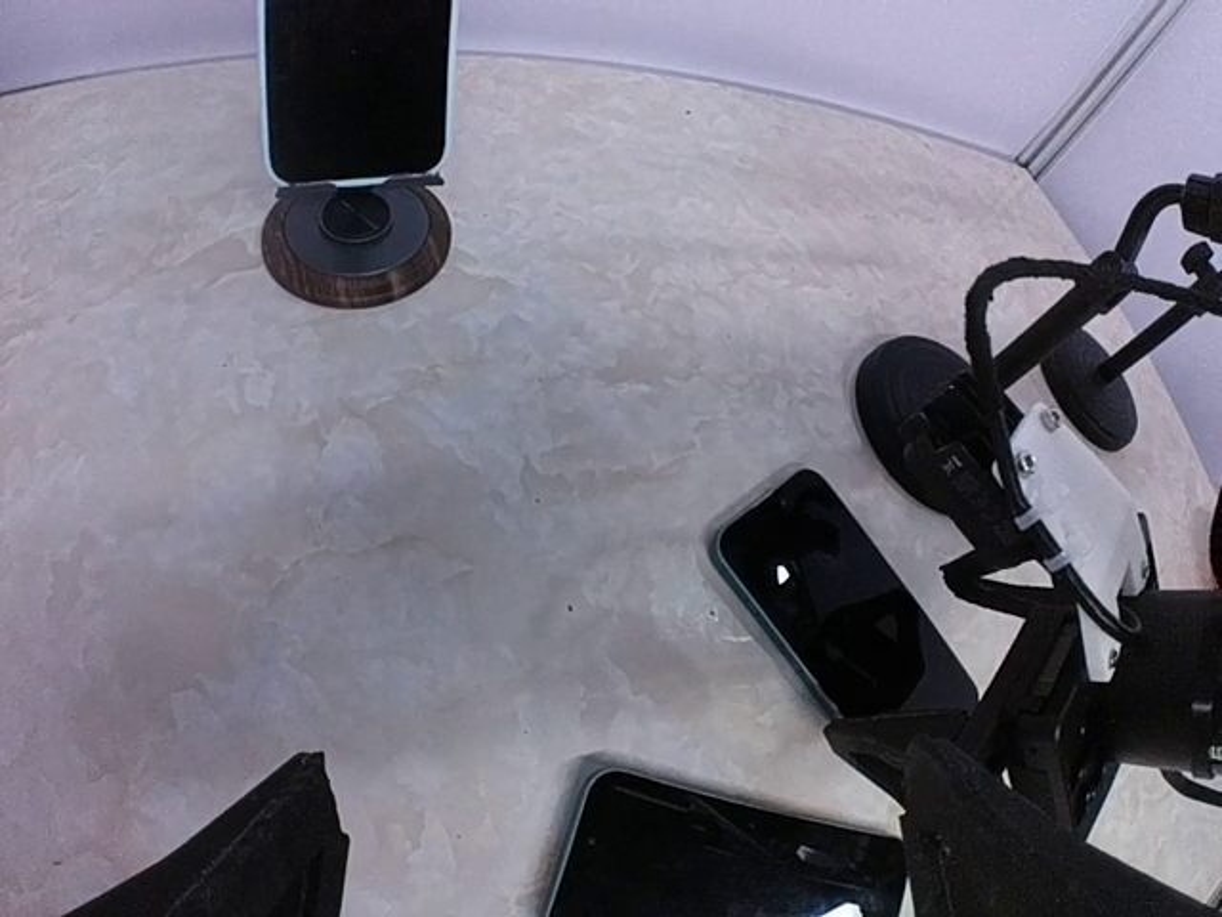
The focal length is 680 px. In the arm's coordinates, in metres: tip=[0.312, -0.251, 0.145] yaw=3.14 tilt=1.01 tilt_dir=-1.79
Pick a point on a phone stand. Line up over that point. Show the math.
Phone stand: pixel (340, 247)
Where the gripper would land: (492, 800)
Gap right in the image ≈ -0.087 m
Gap up in the image ≈ 0.224 m
Image right, in the arm's axes = (cos(yaw), sin(yaw)) = (cos(3.14), sin(3.14)) = (-1.000, 0.002)
Image up, in the arm's axes = (-sin(yaw), cos(yaw)) = (-0.002, -1.000)
Move = gap right × image right + gap up × image up = -0.087 × (-1.000, 0.002) + 0.224 × (-0.002, -1.000) = (0.087, -0.224) m
Goal = tip + move = (0.312, -0.251) + (0.087, -0.224) = (0.399, -0.475) m
Length of the move = √(0.087² + (-0.224)²) = 0.240 m
Lined up already (within 0.02 m)? 0.240 ≥ 0.02, so no
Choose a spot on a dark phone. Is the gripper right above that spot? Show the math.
Dark phone: pixel (655, 849)
Where the gripper would land: (492, 800)
Gap right in the image ≈ 0.055 m
Gap up in the image ≈ -0.018 m
Image right, in the arm's axes = (cos(yaw), sin(yaw)) = (cos(3.14), sin(3.14)) = (-1.000, 0.002)
Image up, in the arm's axes = (-sin(yaw), cos(yaw)) = (-0.002, -1.000)
Move = gap right × image right + gap up × image up = 0.055 × (-1.000, 0.002) + (-0.018) × (-0.002, -1.000) = (-0.055, 0.018) m
Goal = tip + move = (0.312, -0.251) + (-0.055, 0.018) = (0.257, -0.233) m
Length of the move = √((-0.055)² + 0.018²) = 0.058 m
Lined up (within 0.02 m)? 0.058 ≥ 0.02, so no
